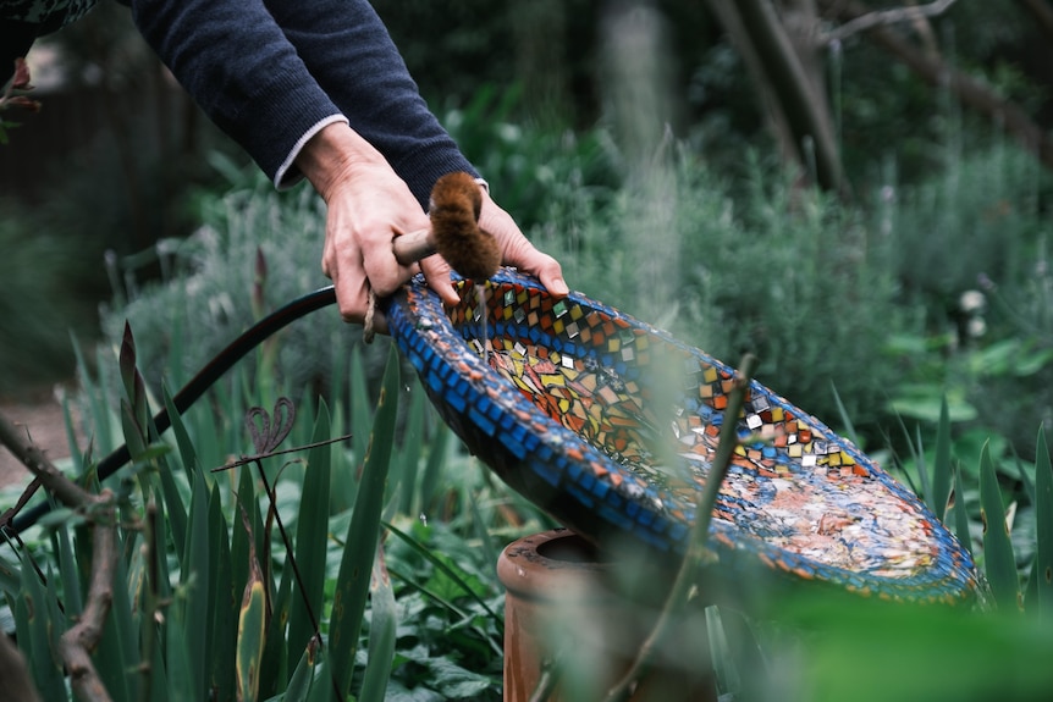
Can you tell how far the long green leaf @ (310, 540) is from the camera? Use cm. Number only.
127.8

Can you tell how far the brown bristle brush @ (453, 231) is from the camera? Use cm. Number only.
103.5

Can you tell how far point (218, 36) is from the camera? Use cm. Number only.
137.4

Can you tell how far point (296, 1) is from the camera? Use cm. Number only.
152.7

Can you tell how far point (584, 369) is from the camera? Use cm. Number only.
129.9

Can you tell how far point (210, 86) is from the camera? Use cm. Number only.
139.9

